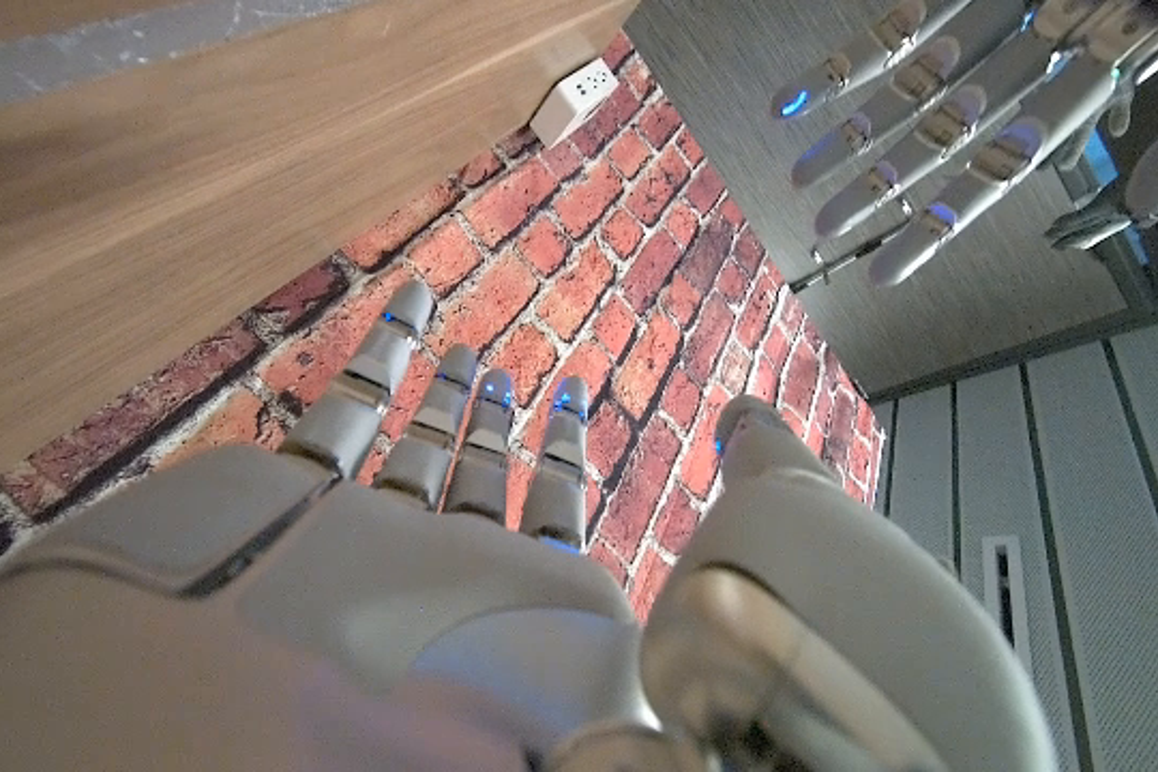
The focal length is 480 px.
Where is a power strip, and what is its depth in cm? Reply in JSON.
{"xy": [577, 97], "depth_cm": 61.5}
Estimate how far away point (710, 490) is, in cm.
63.4
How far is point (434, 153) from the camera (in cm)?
45.3
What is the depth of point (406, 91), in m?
0.325
